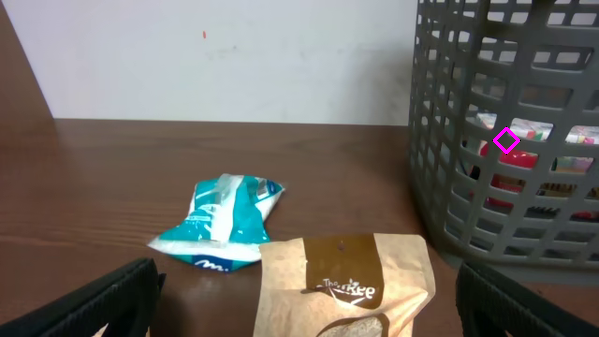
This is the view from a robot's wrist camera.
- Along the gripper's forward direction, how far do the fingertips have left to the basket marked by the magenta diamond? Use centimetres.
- 12.1 cm.
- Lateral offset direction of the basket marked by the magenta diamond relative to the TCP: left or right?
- Right.
